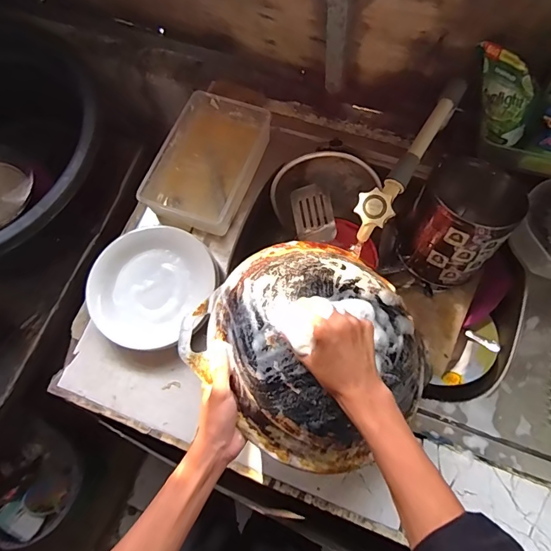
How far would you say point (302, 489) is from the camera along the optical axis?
1.874 ft

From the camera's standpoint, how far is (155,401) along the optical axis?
0.63 metres

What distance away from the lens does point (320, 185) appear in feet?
2.56

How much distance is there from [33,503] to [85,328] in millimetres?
571

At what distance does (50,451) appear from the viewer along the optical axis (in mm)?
1092

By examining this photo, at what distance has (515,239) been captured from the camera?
25.17 inches

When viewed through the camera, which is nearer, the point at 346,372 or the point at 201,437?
the point at 346,372

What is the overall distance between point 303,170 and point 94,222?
463mm

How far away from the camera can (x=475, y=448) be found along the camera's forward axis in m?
0.57

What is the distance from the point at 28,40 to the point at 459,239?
2.984 feet

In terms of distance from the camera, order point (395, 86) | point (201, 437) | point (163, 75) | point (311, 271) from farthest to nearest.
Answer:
point (163, 75) → point (395, 86) → point (311, 271) → point (201, 437)

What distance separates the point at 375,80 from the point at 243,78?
27.6 centimetres

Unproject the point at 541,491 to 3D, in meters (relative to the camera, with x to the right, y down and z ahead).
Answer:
(0.350, 0.283, 0.551)

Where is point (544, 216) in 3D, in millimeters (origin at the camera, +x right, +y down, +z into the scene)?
(445, -98, 669)

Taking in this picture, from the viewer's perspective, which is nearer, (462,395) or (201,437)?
(201,437)

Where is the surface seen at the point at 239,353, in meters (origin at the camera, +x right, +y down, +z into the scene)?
(-0.042, 0.092, 0.495)

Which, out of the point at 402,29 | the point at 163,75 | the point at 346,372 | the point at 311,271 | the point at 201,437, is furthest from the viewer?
the point at 163,75

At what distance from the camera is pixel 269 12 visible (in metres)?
0.66

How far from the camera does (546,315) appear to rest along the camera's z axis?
0.64 m

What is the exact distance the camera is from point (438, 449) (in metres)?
0.58

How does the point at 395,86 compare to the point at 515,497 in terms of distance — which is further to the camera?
the point at 395,86

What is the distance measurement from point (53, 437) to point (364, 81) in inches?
44.27

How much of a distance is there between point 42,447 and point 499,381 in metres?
1.06
